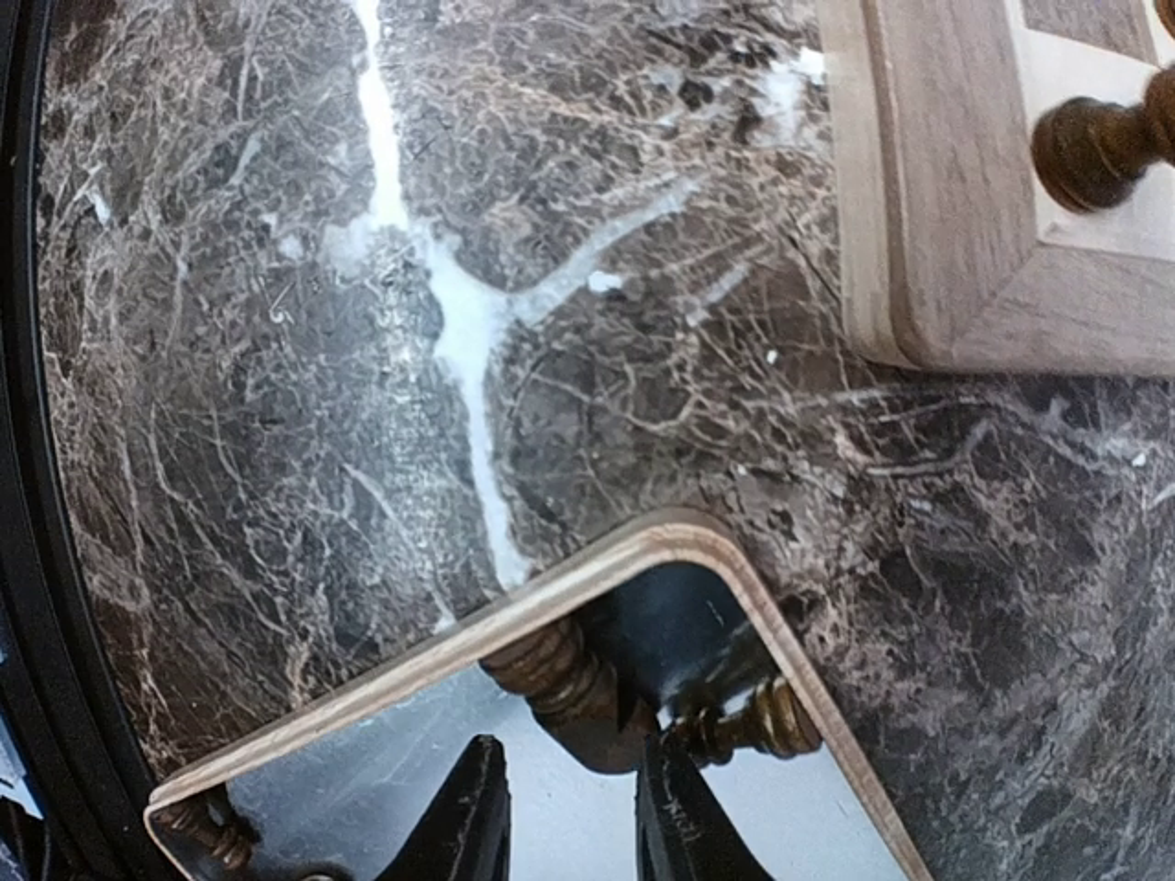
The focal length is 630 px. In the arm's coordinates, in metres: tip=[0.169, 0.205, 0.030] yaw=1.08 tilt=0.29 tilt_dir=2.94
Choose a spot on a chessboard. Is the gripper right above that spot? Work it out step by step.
Chessboard: at (968, 274)
Going straight down, the gripper lands at: (575, 740)
Gap right in the image ≈ 0.053 m
Gap up in the image ≈ 0.076 m
Image right, in the arm's axes = (cos(yaw), sin(yaw)) = (cos(1.08), sin(1.08)) = (0.471, 0.882)
Image up, in the arm's axes = (-sin(yaw), cos(yaw)) = (-0.882, 0.471)
Move = gap right × image right + gap up × image up = 0.053 × (0.471, 0.882) + 0.076 × (-0.882, 0.471) = (-0.042, 0.083) m
Goal = tip + move = (0.169, 0.205) + (-0.042, 0.083) = (0.127, 0.288) m
Length of the move = √((-0.042)² + 0.083²) = 0.093 m
Lined up (within 0.02 m)? 0.093 ≥ 0.02, so no
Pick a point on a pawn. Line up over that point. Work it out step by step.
Pawn: at (1078, 169)
Going straight down, the gripper lands at: (575, 740)
Gap right in the image ≈ 0.069 m
Gap up in the image ≈ 0.092 m
Image right, in the arm's axes = (cos(yaw), sin(yaw)) = (cos(1.08), sin(1.08)) = (0.471, 0.882)
Image up, in the arm's axes = (-sin(yaw), cos(yaw)) = (-0.882, 0.471)
Move = gap right × image right + gap up × image up = 0.069 × (0.471, 0.882) + 0.092 × (-0.882, 0.471) = (-0.049, 0.104) m
Goal = tip + move = (0.169, 0.205) + (-0.049, 0.104) = (0.120, 0.309) m
Length of the move = √((-0.049)² + 0.104²) = 0.115 m
Lined up already (within 0.02 m)? 0.115 ≥ 0.02, so no
